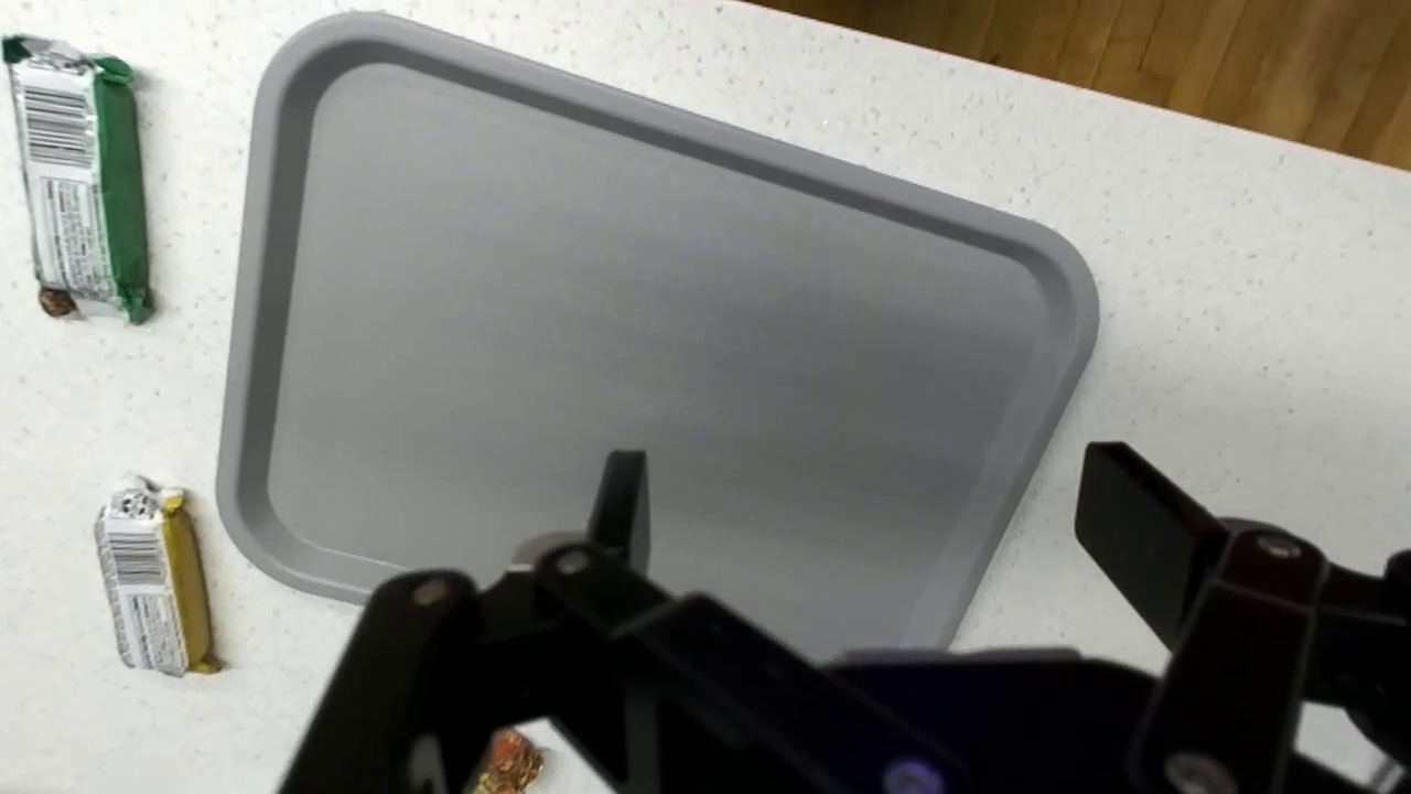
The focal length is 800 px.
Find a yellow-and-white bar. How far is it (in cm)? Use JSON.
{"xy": [157, 580], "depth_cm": 43.3}
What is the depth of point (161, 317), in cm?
40.9
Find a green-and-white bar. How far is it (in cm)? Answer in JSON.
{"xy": [84, 182], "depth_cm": 36.2}
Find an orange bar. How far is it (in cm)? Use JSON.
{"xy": [510, 761], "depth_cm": 49.1}
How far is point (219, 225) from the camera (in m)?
0.394
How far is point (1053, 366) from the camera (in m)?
0.418
